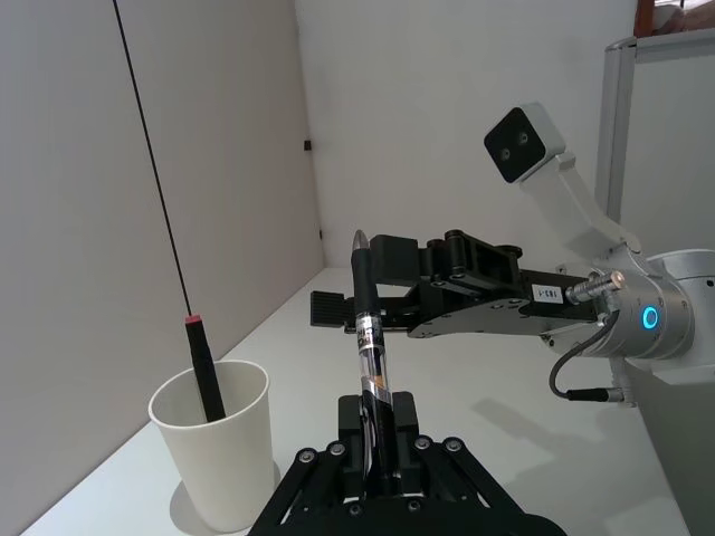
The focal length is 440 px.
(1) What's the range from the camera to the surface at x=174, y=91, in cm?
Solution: 51.3 cm
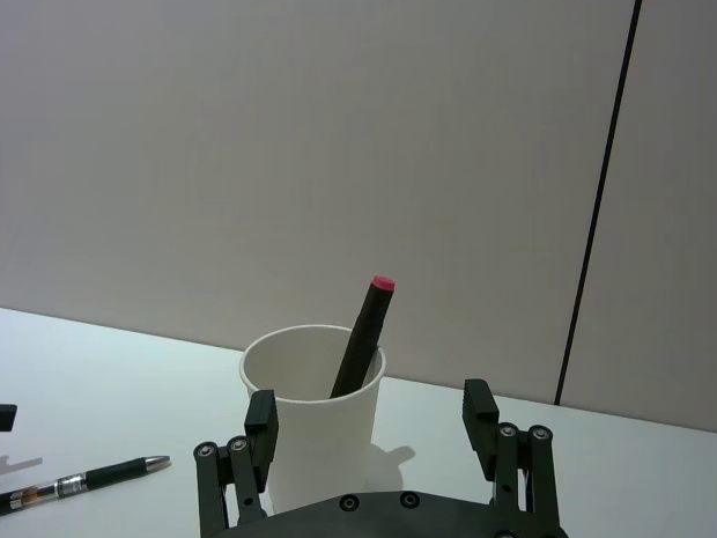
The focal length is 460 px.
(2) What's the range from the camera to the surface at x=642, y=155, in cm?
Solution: 33.1 cm
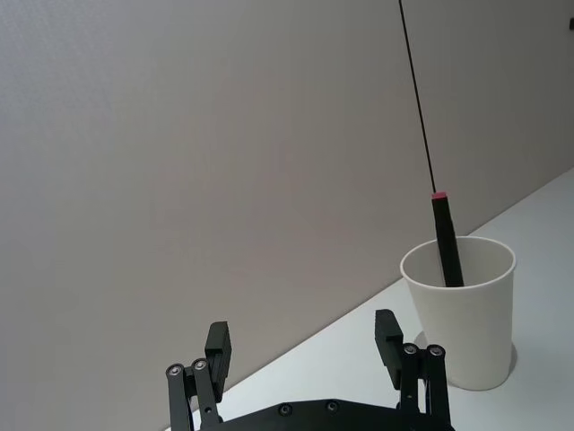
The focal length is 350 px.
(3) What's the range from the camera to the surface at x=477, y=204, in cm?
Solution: 55.7 cm
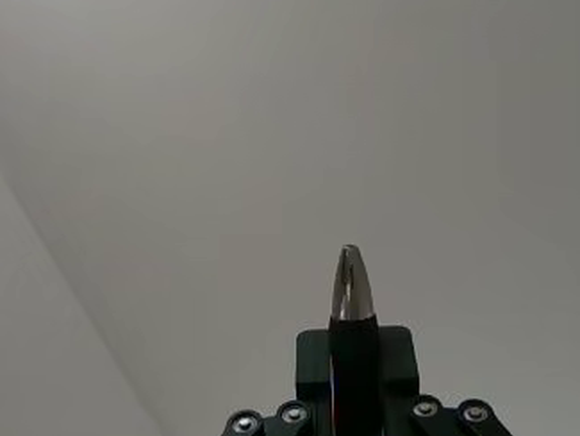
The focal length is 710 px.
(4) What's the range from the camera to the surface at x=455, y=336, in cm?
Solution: 53.8 cm
